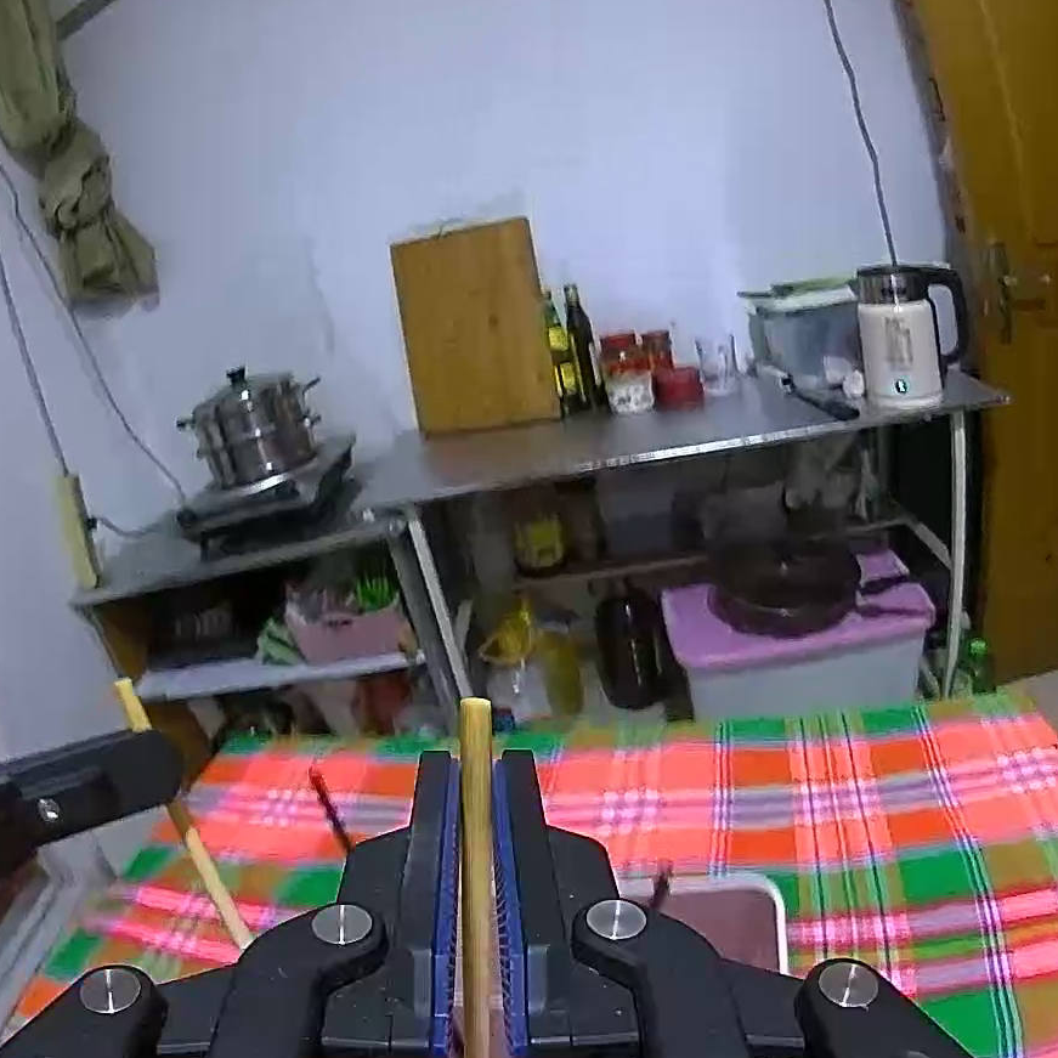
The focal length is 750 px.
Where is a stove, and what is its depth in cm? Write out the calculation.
Pixel: (226, 515)
Opposite edges: (187, 537), (346, 473)
Apparent size = √((346 − 187)² + (537 − 473)²) = 171 px
Real size ≈ 34.1 cm
Distance = focal length × real size / apparent size = 750 × 34.1 / 171 = 149.6 cm
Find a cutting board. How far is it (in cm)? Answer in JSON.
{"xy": [469, 286], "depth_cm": 151.4}
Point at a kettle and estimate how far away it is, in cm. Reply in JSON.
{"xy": [907, 367], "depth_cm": 107.3}
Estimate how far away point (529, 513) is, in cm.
161.5
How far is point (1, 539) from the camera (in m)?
1.248
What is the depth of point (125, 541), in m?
1.617
